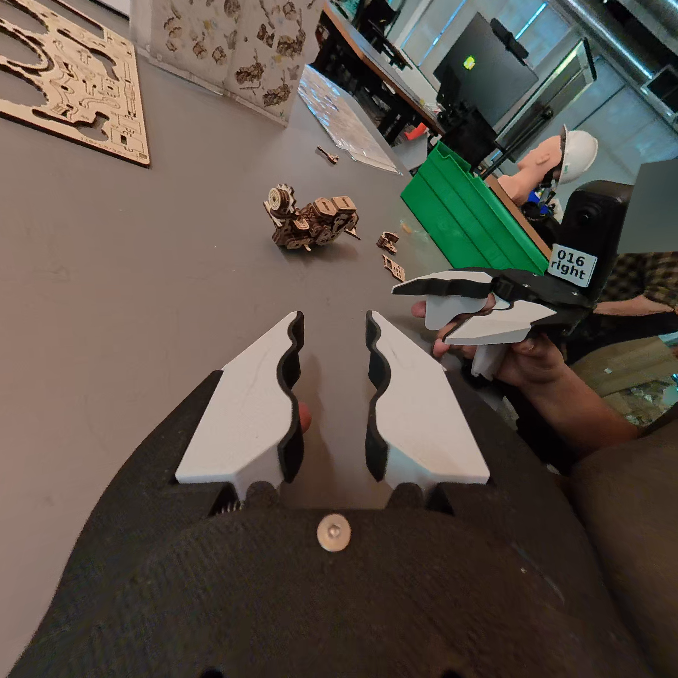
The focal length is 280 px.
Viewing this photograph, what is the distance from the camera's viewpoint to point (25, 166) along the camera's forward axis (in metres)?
0.146

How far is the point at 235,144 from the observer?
27.9cm

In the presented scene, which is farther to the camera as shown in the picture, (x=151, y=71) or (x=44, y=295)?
(x=151, y=71)

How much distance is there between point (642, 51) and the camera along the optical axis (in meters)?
3.857

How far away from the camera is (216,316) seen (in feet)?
0.559

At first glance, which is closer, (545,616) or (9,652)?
(545,616)

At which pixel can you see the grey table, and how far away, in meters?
[110, 293], 0.141 meters

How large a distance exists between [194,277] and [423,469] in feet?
0.554

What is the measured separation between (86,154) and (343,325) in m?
0.198

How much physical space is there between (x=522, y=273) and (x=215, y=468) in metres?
0.308

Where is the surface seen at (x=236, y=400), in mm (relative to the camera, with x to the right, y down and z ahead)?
(-29, 18, 82)

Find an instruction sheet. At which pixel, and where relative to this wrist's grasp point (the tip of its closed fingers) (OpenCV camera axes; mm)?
(235, 51), offset (-108, -283, 142)

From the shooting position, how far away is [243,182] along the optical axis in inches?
10.11

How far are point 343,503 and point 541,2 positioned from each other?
7771 mm

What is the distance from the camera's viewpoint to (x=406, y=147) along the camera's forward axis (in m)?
2.966

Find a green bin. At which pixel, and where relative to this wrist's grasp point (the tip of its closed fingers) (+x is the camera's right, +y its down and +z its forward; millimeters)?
(473,216), offset (223, -189, 319)

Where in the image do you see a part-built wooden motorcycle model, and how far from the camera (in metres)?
(310,220), 0.234 metres

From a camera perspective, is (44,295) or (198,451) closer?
(198,451)

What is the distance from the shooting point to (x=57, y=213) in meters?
0.144

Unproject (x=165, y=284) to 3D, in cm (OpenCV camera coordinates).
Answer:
(-9.8, -3.1, 16.1)

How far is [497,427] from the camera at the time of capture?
2.93 inches
